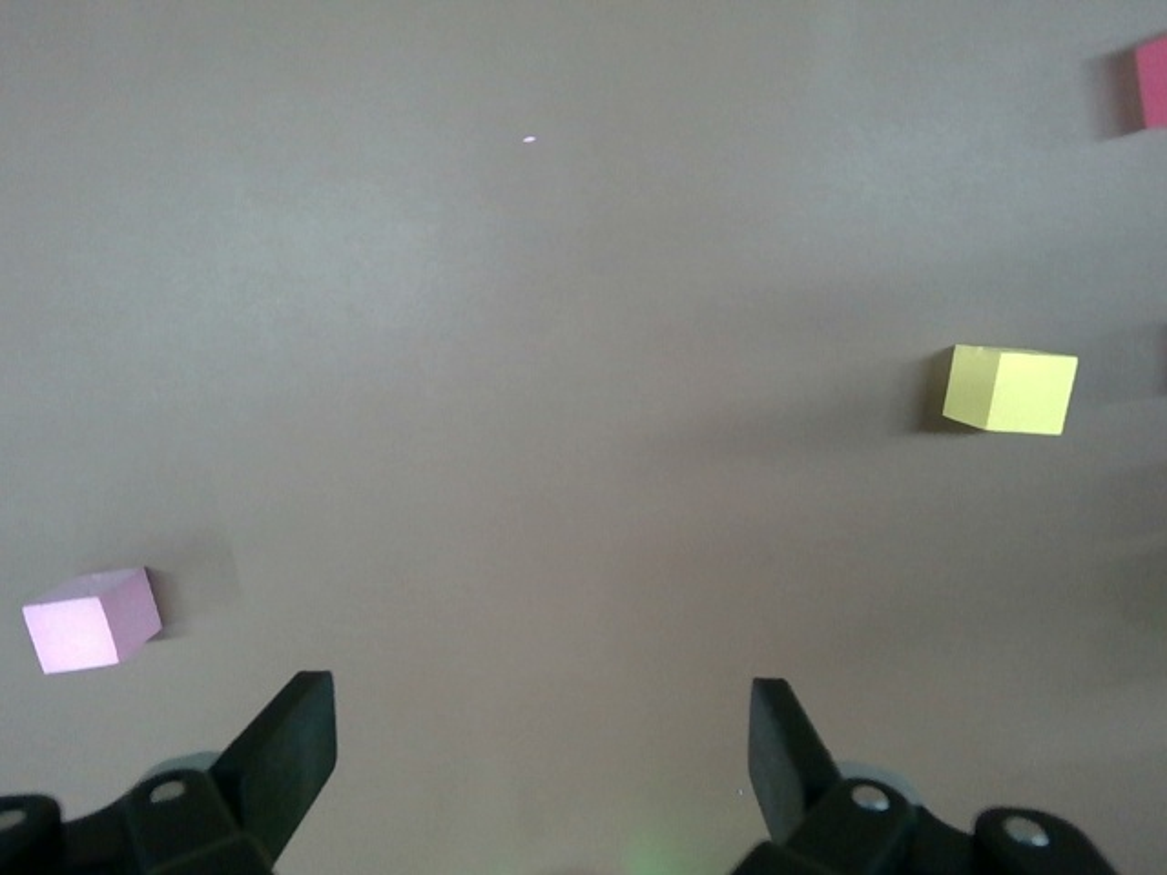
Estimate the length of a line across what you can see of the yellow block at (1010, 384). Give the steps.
Actual size ≈ 6.0 cm
Edges: (1004, 430), (1015, 351)
Apparent size = √((1015 - 1004)² + (430 - 351)²) = 80 px
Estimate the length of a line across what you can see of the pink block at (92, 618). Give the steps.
Actual size ≈ 7.7 cm
Edges: (81, 579), (105, 665)
Apparent size = √((105 - 81)² + (665 - 579)²) = 89 px
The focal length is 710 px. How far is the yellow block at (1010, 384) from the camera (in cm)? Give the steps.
Distance from the camera = focal length · actual size / apparent size = 710 · 6.0 / 80 = 53.2 cm
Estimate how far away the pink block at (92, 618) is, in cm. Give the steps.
Distance from the camera = focal length · actual size / apparent size = 710 · 7.7 / 89 = 61.4 cm
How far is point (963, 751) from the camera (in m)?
0.668
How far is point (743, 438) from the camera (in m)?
0.595
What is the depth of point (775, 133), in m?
0.541
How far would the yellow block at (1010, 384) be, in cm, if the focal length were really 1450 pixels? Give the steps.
Distance from the camera = focal length · actual size / apparent size = 1450 · 6.0 / 80 = 108.8 cm
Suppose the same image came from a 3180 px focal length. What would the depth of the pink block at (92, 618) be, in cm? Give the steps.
Distance from the camera = focal length · actual size / apparent size = 3180 · 7.7 / 89 = 275.1 cm
